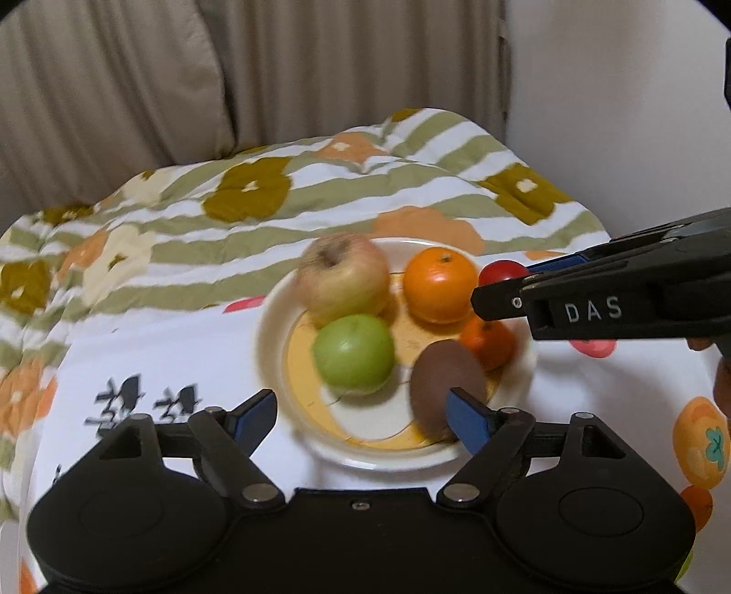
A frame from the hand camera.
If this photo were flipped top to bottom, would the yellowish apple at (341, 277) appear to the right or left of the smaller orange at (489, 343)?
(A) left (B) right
A
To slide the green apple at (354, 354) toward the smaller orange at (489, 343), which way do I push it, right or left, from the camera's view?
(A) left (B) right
B
